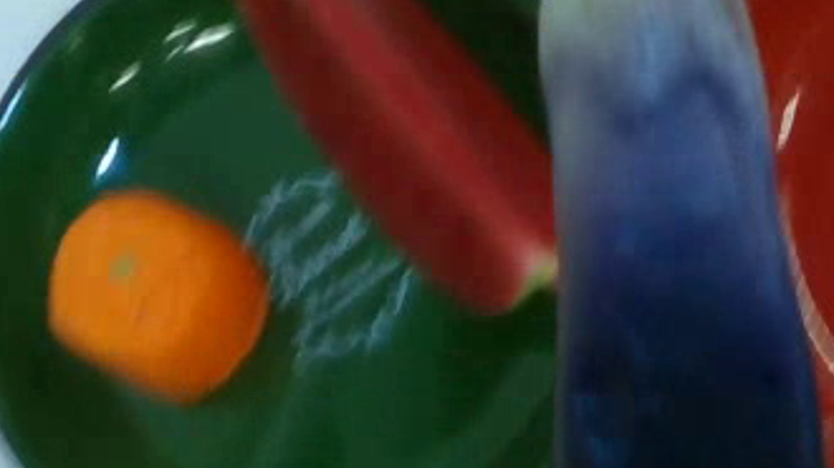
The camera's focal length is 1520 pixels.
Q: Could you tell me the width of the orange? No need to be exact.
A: 7 cm.
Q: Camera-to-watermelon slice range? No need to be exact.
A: 41 cm.
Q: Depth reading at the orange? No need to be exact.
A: 45 cm.
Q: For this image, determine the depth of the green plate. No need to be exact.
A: 48 cm.
